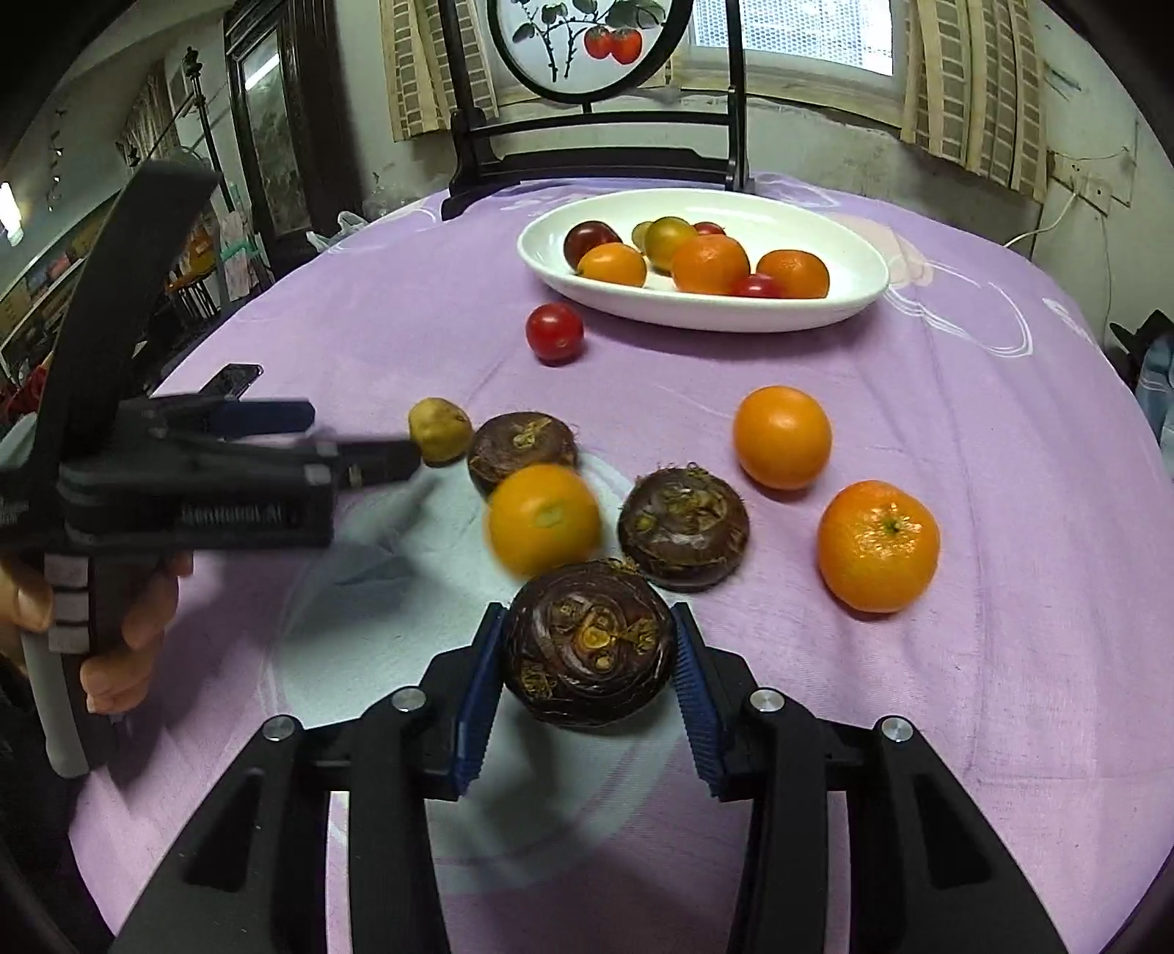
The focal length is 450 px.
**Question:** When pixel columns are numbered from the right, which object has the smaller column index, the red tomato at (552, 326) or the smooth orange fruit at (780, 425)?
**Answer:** the smooth orange fruit

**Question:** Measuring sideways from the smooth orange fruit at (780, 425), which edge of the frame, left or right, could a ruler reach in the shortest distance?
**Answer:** right

